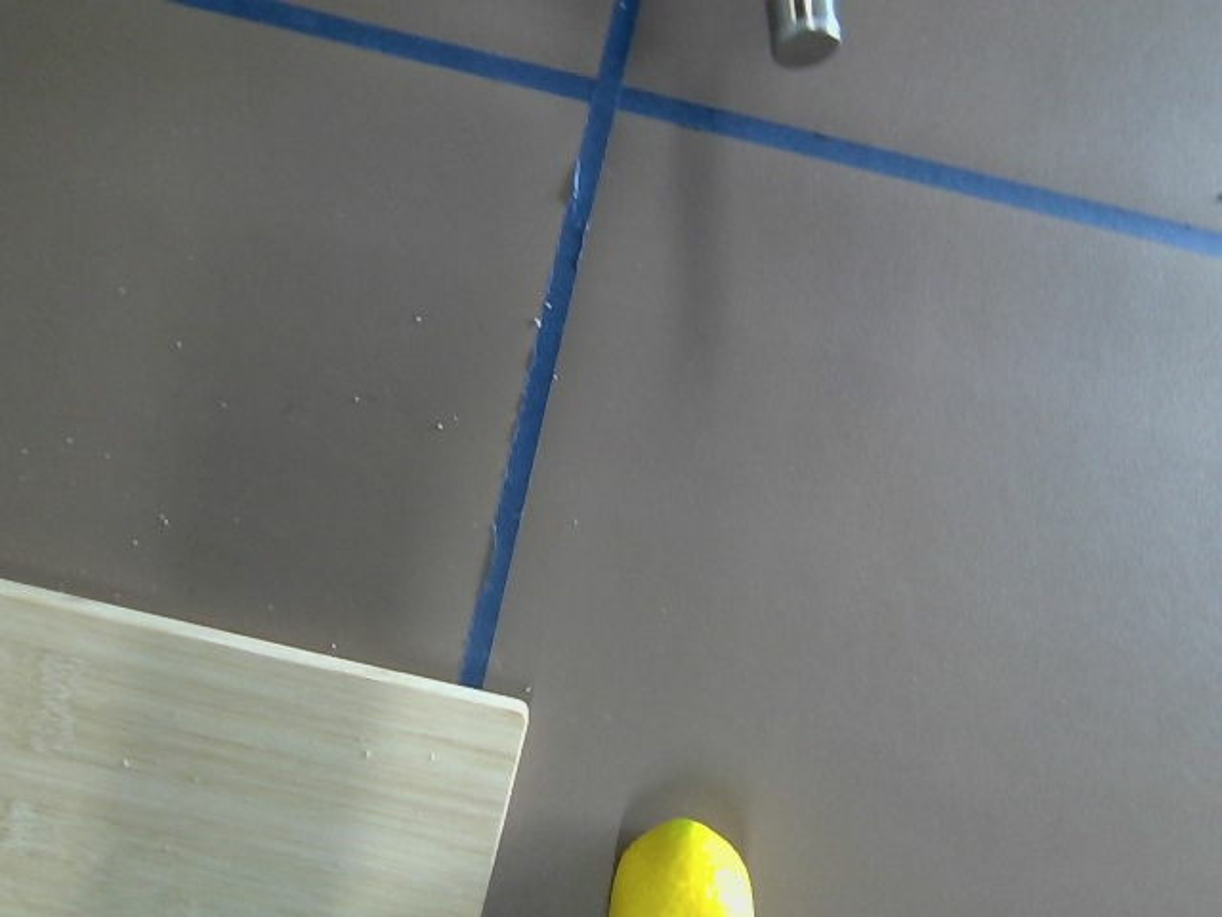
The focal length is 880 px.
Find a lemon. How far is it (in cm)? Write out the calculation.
Position in the image: (680, 870)
Edge pixels: (617, 867), (745, 867)
Apparent size = 745 - 617 = 128 px
Physical size ≈ 4.8 cm
Depth = focal length × physical size / apparent size = 880 × 4.8 / 128 = 33.0 cm
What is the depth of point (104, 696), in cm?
32.7
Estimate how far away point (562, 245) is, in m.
0.35
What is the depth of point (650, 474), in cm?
35.4
